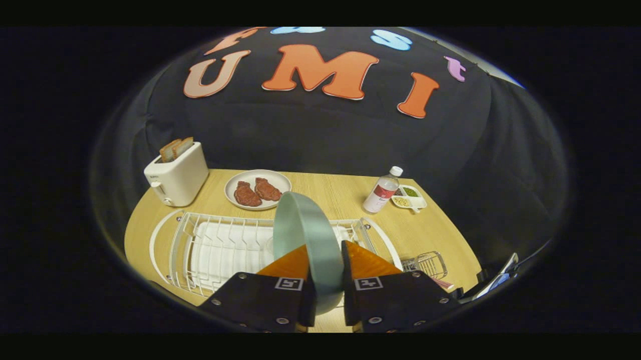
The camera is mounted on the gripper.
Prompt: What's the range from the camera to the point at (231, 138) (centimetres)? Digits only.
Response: 54.2

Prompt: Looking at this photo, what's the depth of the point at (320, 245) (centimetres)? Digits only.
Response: 10.0

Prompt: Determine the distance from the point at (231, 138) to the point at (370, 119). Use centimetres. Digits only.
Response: 55.5

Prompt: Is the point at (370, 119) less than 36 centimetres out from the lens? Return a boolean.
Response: False

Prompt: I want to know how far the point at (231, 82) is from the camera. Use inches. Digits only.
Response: 15.4

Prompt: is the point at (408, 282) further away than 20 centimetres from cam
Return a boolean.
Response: False

